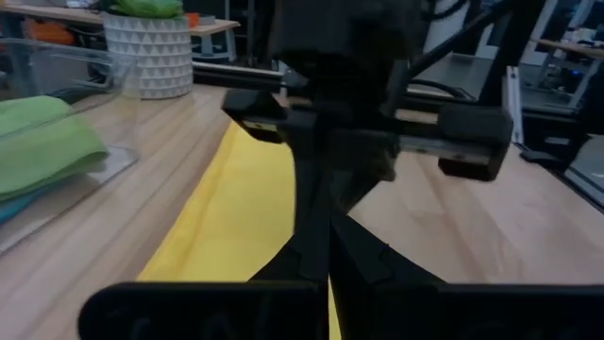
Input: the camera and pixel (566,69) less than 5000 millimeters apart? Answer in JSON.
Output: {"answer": true}
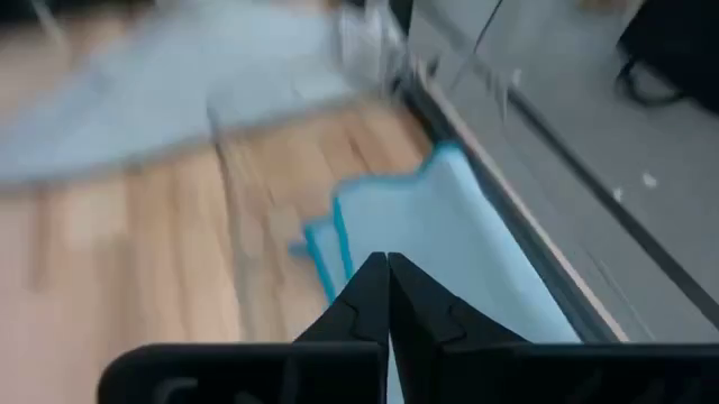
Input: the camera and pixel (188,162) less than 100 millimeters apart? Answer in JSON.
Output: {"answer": false}
